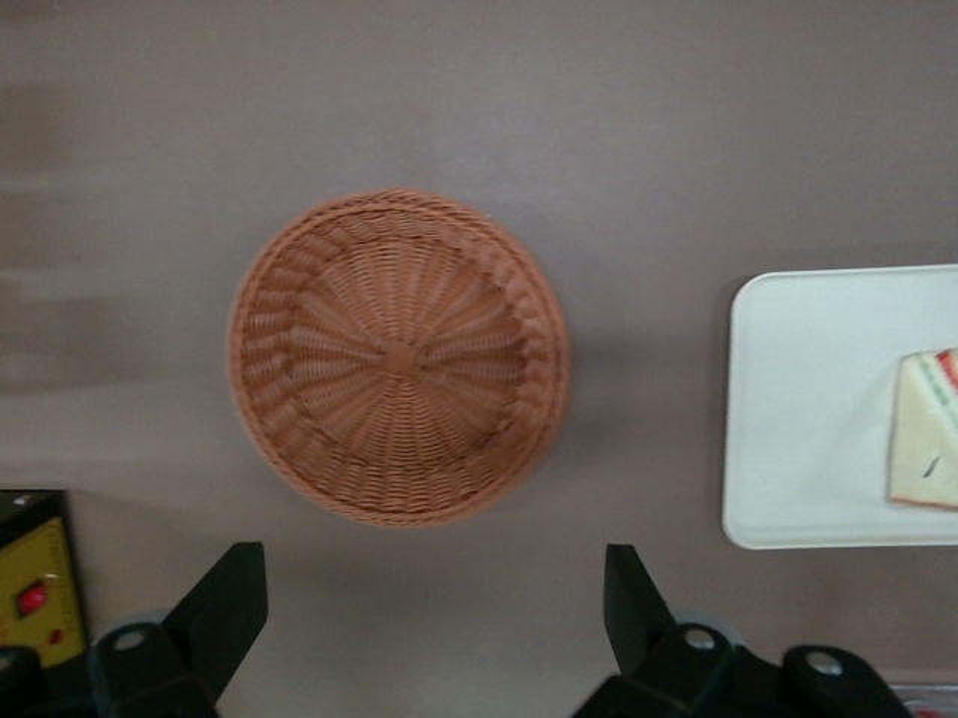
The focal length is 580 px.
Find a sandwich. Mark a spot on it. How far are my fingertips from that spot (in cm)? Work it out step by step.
Where the fingertips would meet: at (440, 552), depth ≈ 16.3 cm
Sandwich: at (924, 434), depth ≈ 53.5 cm
Ahead = object depth - fingertip depth = 53.5 - 16.3 = 37.2 cm
Right of the fingertips ≈ 42.1 cm
Down from the fingertips ≈ 1.0 cm
Total distance = √(ahead² + right² + down²) = √(37.2² + 42.1² + 1.0²) = 56.2 cm
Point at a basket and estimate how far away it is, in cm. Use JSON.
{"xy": [397, 356], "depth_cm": 53.2}
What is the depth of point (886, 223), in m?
0.499
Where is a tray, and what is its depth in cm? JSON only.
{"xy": [809, 404], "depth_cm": 53.4}
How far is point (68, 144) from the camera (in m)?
0.520
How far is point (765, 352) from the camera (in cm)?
52.5
